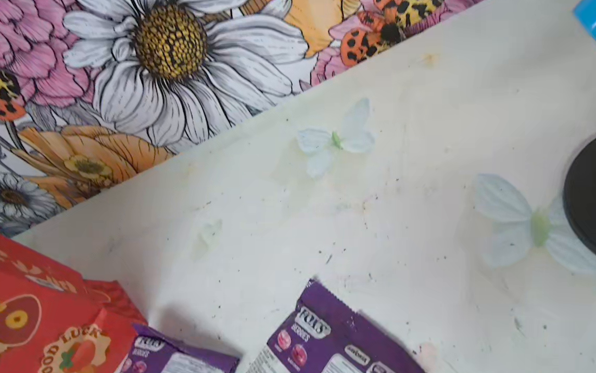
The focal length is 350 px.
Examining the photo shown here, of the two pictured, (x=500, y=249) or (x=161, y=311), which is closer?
(x=500, y=249)

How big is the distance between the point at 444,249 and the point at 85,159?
597 mm

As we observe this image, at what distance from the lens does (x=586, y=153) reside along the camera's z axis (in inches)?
9.18

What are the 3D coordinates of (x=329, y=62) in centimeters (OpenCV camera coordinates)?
(4.8, -16.1, 49.7)

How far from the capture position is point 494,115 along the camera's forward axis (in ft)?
1.024

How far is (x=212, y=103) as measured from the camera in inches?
21.91

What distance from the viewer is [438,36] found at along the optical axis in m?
0.412

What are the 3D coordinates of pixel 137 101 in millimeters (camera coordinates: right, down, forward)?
(-218, -111, 556)

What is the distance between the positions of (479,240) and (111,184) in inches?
25.10

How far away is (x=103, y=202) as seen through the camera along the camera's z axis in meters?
0.660

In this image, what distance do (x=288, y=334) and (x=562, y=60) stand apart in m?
0.349

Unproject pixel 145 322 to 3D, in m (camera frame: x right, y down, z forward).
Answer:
(-0.168, 0.147, 0.438)

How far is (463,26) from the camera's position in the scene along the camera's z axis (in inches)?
15.65

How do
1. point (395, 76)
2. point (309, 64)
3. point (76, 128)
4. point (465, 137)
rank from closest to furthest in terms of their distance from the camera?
1. point (465, 137)
2. point (395, 76)
3. point (309, 64)
4. point (76, 128)

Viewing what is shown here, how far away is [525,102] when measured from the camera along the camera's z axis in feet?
0.983

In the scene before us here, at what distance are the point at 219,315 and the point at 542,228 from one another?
0.316 m

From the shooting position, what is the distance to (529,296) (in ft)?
0.728

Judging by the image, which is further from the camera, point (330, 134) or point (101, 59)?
point (101, 59)

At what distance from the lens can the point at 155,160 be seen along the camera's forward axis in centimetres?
65.0

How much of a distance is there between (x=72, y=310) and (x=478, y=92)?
0.446m

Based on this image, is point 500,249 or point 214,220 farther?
point 214,220

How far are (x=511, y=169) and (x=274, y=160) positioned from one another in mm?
285

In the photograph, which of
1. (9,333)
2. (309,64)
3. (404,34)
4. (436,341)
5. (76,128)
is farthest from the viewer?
(76,128)
